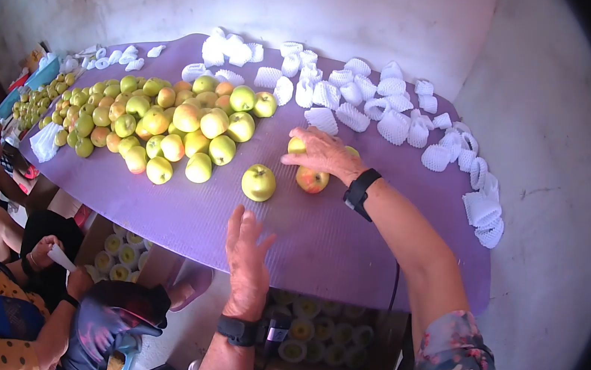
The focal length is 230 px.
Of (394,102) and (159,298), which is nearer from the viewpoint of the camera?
(159,298)

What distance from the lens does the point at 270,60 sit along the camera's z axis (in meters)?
0.739

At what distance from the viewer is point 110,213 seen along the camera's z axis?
385 mm

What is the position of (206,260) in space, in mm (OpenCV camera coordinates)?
(-155, 133, 365)

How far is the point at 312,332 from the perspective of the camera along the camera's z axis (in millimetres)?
573

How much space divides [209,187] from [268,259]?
7.51 inches

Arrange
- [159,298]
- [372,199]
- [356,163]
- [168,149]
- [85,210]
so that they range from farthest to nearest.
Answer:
[85,210], [159,298], [168,149], [356,163], [372,199]

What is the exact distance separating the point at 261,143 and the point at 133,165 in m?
0.303

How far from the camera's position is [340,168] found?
0.358 meters

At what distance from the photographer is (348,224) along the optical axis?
0.428 m

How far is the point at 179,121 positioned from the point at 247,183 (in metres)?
0.201

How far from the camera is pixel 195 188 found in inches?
17.23

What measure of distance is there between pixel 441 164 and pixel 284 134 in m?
0.410

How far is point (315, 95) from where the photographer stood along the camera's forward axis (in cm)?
57.2

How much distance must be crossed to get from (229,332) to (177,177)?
1.107 ft

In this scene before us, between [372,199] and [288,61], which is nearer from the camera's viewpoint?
[372,199]

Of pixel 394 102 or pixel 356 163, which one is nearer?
pixel 356 163

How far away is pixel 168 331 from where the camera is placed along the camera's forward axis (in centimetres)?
60.2

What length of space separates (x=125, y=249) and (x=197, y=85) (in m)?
0.576

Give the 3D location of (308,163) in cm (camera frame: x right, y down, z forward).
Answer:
(2.4, -3.7, 40.0)

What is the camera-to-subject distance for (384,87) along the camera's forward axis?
0.600 m

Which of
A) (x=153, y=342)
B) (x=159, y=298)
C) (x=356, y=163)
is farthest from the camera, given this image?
(x=153, y=342)

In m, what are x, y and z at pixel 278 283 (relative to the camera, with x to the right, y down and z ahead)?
(-0.026, 0.162, 0.351)
